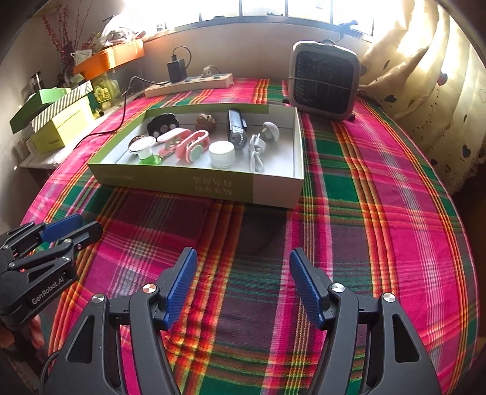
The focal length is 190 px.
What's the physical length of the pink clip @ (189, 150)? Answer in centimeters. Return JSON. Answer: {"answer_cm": 4.7}
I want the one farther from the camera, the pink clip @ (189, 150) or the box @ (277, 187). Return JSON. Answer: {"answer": "pink clip"}
